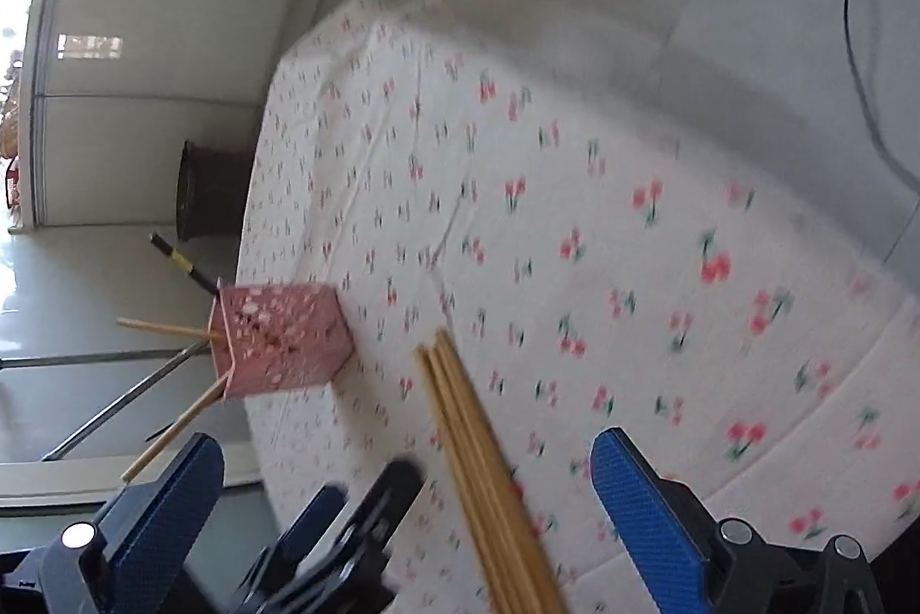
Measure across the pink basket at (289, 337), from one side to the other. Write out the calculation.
Physical size ~ 8.9 cm
Edges: (275, 285), (287, 389)
Size in the image = sqrt((287 - 275)**2 + (389 - 285)**2) = 105 px
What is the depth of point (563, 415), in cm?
20.4
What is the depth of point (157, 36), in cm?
86.9
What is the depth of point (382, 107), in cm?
32.1
